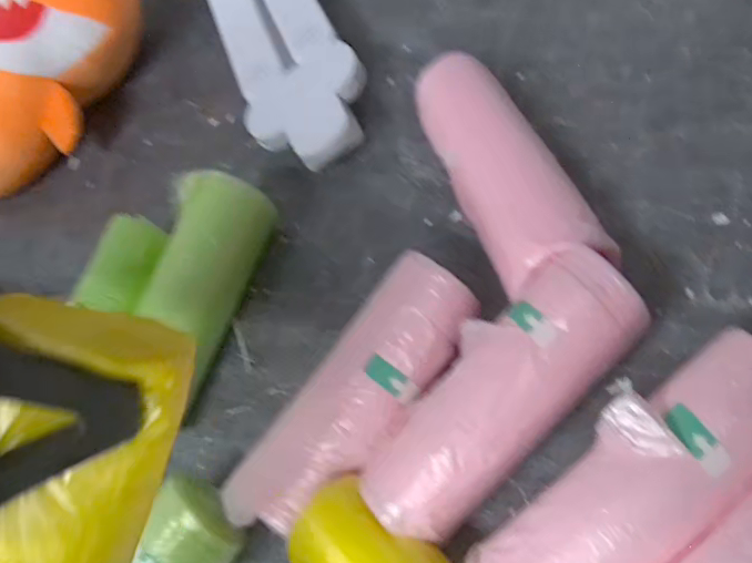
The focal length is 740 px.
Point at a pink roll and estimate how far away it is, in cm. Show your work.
Location: (544, 352)
Endpoints: (377, 516), (613, 268)
Size in the image = √((613 - 377)² + (516 - 268)²) = 342 px
True size ≈ 13.9 cm
Depth = focal length × true size / size in the image = 740 × 13.9 / 342 = 30.1 cm
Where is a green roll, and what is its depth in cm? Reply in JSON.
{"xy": [189, 542], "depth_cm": 34.2}
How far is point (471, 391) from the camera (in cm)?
31.3
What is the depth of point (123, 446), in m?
0.200
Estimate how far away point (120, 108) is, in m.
0.573
